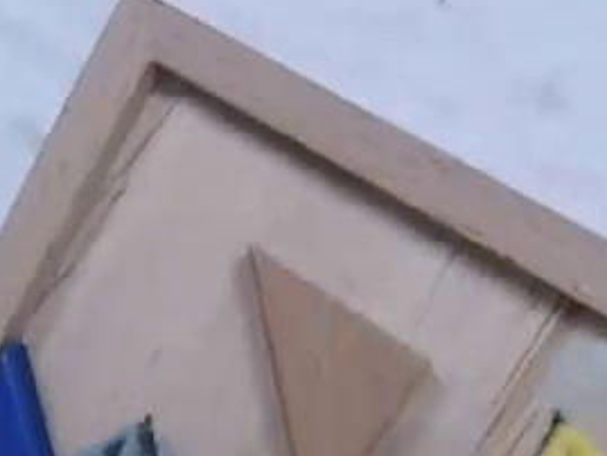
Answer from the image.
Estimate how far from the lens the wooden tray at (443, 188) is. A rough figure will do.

about 17 cm

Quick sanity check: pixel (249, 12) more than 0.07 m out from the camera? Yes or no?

yes

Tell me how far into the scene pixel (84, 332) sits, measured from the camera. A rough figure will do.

about 17 cm

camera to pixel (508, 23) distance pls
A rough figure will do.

about 17 cm

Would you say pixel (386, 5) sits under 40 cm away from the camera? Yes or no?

yes

